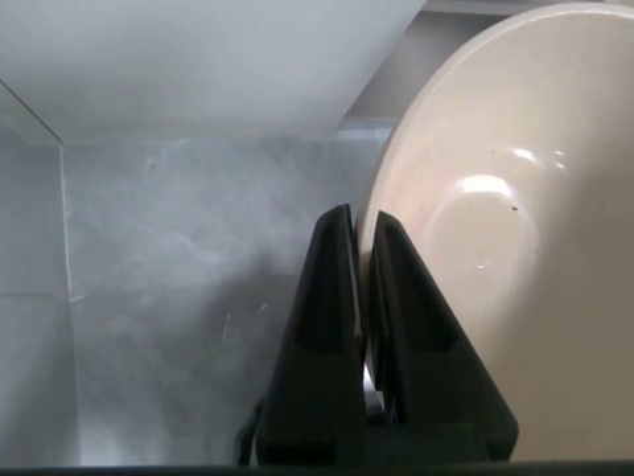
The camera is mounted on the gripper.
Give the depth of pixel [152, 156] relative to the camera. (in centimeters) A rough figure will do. 76 cm
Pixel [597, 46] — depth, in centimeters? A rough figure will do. 13 cm
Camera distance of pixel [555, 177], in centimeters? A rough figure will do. 17 cm
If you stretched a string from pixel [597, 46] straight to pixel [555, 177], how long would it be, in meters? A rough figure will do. 0.05 m
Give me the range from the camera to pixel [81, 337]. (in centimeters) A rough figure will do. 71 cm
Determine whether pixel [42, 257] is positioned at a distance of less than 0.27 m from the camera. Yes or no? No
